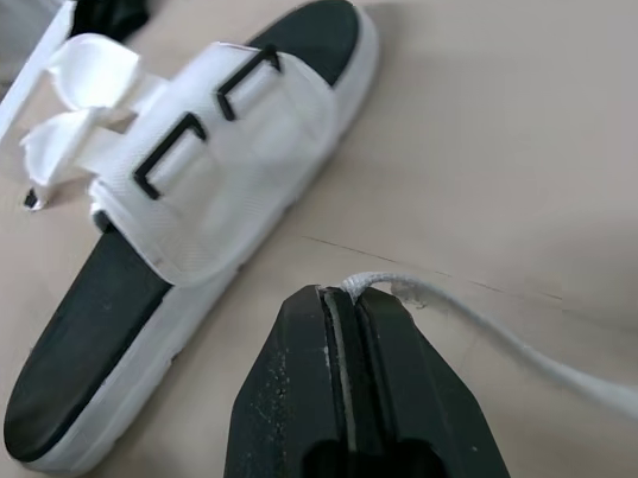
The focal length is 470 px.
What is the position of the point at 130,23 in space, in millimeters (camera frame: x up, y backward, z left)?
(198, -418, 173)

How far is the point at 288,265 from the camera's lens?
0.670ft

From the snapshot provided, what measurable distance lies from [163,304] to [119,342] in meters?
0.025

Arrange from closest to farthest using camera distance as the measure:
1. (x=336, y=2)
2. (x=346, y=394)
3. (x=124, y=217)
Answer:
(x=346, y=394) < (x=124, y=217) < (x=336, y=2)

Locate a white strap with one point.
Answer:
[614, 394]

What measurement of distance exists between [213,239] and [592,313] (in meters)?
0.130

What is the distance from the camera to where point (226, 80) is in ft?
0.575

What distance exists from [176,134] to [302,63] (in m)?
0.057

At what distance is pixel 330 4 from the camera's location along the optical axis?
0.220 meters

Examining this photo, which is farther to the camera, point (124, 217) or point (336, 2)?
point (336, 2)

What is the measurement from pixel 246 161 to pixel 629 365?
0.137 m

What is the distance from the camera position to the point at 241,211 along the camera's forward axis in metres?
0.183

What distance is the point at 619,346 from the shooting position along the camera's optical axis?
0.121 metres

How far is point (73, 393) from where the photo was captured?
187 millimetres

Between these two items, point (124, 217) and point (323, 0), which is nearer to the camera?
point (124, 217)

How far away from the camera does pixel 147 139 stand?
0.181 meters

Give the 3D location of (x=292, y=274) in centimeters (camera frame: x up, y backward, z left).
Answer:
(-1.6, -20.1, 1.2)

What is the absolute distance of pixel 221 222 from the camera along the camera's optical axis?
18.1 centimetres
